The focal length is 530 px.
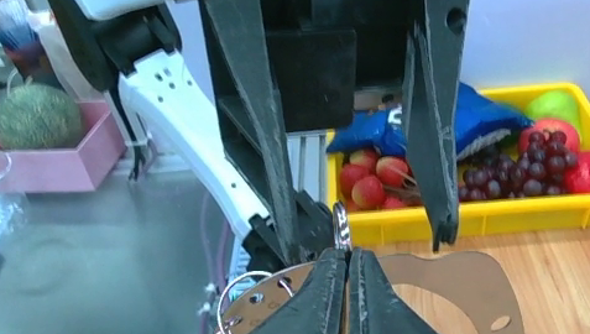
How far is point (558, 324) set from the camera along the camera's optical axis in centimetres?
53.2

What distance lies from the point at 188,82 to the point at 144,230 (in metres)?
0.28

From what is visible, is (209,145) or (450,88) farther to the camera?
(209,145)

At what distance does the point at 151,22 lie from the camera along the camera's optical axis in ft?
1.76

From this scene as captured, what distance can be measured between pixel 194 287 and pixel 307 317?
1.907 ft

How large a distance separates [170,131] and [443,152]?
38.6 cm

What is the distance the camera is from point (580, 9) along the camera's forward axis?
2.258 feet

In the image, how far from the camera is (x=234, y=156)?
0.761 feet

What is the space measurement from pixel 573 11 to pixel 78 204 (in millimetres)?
743

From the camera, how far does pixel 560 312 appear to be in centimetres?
54.3

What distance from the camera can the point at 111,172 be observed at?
846mm

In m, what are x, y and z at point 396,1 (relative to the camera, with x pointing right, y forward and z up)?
(0.041, 0.211, 0.065)

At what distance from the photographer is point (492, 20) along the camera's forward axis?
70.8 cm

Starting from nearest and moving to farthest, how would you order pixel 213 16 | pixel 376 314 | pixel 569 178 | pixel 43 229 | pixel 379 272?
1. pixel 376 314
2. pixel 379 272
3. pixel 213 16
4. pixel 569 178
5. pixel 43 229

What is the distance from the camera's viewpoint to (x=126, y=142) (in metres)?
0.84

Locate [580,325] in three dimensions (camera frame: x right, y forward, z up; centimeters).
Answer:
(30.4, 52.6, -16.9)

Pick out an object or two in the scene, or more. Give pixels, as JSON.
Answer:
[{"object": "keyring", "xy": [223, 308]}]

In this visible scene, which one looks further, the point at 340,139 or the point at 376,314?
the point at 340,139
